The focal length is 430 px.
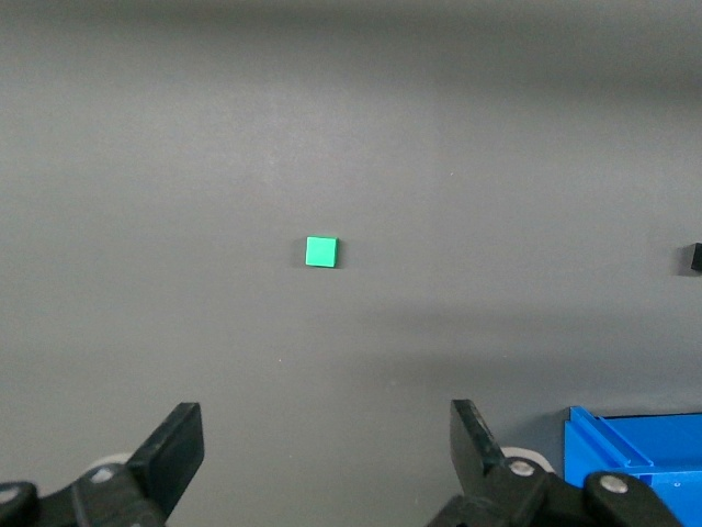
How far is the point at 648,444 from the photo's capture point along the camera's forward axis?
0.508 meters

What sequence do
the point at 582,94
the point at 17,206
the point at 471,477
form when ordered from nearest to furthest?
1. the point at 471,477
2. the point at 582,94
3. the point at 17,206

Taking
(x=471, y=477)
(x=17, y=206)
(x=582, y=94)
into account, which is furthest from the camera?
(x=17, y=206)

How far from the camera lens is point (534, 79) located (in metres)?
0.530

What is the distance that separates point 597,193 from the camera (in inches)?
21.53

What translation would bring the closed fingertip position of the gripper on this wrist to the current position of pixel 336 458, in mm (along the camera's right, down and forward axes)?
(-16, 209, 441)

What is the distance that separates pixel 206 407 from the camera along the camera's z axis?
23.64 inches

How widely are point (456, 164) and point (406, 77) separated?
0.126 m

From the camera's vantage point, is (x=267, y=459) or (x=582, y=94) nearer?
(x=582, y=94)

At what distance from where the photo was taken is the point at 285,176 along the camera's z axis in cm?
55.6

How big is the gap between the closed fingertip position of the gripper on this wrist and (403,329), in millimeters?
421

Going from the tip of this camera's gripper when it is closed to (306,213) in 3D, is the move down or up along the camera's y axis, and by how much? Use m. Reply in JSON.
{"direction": "up", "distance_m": 0.134}

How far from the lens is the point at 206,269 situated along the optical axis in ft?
1.886

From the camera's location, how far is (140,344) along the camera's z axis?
591 mm

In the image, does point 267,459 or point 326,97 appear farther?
point 267,459

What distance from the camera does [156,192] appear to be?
0.563 m

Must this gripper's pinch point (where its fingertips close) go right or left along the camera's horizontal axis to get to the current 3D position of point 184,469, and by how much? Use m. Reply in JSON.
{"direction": "left", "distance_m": 0.044}

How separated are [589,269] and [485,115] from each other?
24.4 centimetres

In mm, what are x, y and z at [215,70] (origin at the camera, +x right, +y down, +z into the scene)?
(-178, -252, 540)

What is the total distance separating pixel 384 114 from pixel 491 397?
408 millimetres

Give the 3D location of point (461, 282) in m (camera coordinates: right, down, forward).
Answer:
(0.142, 0.019, 0.567)

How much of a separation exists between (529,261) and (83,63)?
63.4 centimetres

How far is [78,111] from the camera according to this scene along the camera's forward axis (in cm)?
55.1

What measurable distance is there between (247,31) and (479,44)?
0.292m

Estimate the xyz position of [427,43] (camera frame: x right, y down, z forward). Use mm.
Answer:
(91, -281, 528)

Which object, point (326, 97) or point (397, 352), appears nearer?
point (326, 97)

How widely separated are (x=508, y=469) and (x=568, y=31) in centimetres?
58.6
